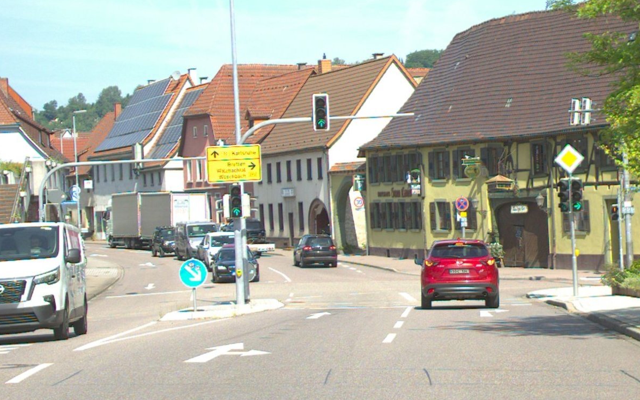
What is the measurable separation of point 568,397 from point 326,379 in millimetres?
2788

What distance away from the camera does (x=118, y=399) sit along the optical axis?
1520cm

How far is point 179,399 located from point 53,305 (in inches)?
612

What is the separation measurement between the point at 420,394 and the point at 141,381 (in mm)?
3060

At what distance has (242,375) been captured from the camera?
17932mm

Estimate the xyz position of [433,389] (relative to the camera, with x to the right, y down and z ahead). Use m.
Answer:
(1.00, 1.65, 16.03)

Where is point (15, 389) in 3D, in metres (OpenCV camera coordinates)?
(-2.67, 1.65, 16.13)

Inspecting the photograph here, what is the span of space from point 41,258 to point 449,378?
15.3 metres

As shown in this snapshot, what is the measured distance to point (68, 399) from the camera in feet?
50.1

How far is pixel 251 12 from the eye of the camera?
53803 mm

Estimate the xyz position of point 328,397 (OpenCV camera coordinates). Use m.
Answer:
(0.07, 1.63, 15.22)

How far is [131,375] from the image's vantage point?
58.4ft

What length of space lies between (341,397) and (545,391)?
1935 millimetres

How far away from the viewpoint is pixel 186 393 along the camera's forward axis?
15.8 m

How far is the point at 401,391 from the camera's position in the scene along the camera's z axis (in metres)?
15.7

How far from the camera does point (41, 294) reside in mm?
30204

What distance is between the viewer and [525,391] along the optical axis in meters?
15.5
